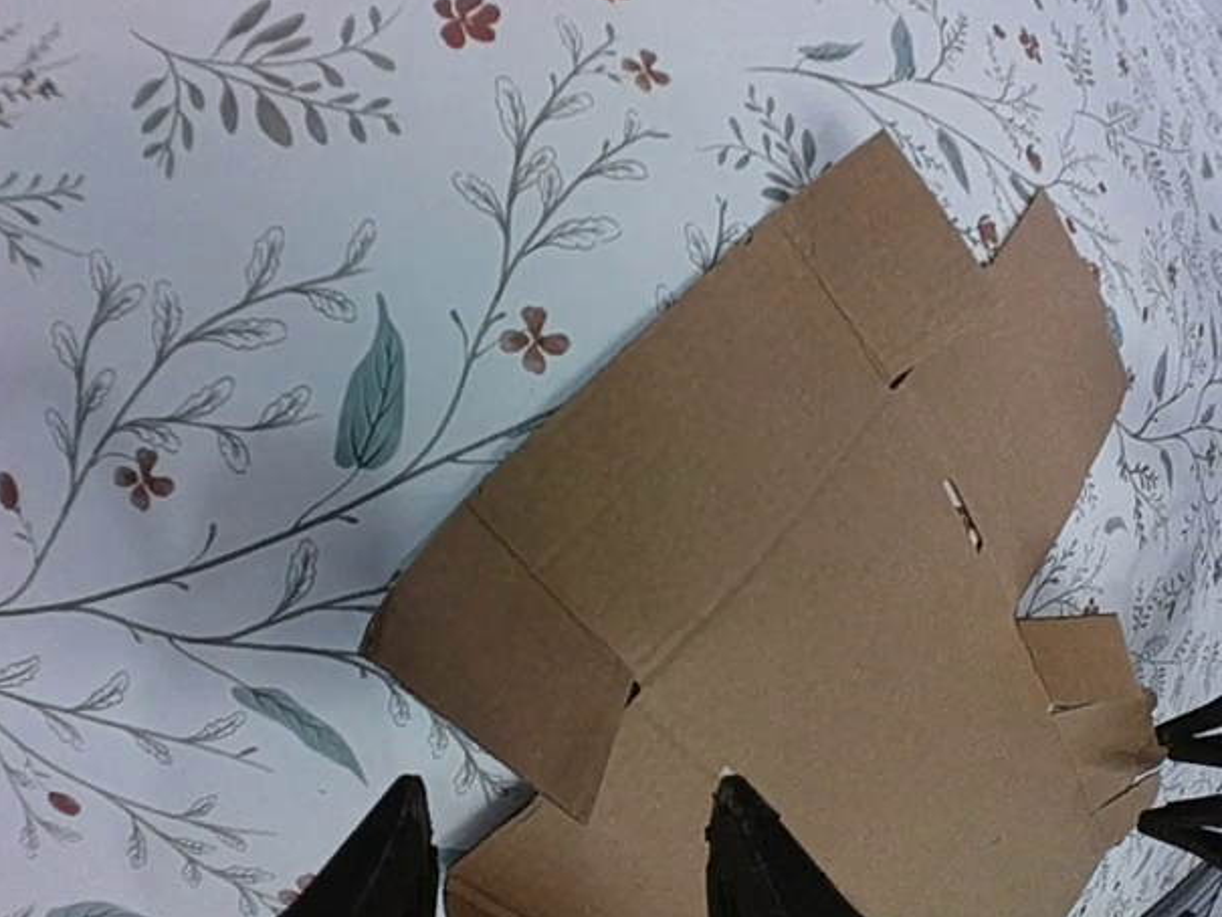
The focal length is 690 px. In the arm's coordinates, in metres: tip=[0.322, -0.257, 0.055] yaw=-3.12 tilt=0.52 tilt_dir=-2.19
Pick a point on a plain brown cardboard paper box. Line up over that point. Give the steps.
Plain brown cardboard paper box: pixel (730, 534)
Where the gripper would land: (509, 720)
Offset right in the picture ≈ 0.059 m
Offset up in the picture ≈ 0.033 m
Picture right, in the arm's axes = (cos(yaw), sin(yaw)) = (cos(-3.12), sin(-3.12)) = (-1.000, -0.022)
Picture up, in the arm's axes = (-sin(yaw), cos(yaw)) = (0.022, -1.000)
Move = offset right × picture right + offset up × picture up = 0.059 × (-1.000, -0.022) + 0.033 × (0.022, -1.000) = (-0.058, -0.034) m
New position = tip + move = (0.322, -0.257) + (-0.058, -0.034) = (0.264, -0.291) m
Length of the move = √((-0.058)² + (-0.034)²) = 0.067 m
Lined up before the move (within 0.02 m)? 0.067 ≥ 0.02, so no
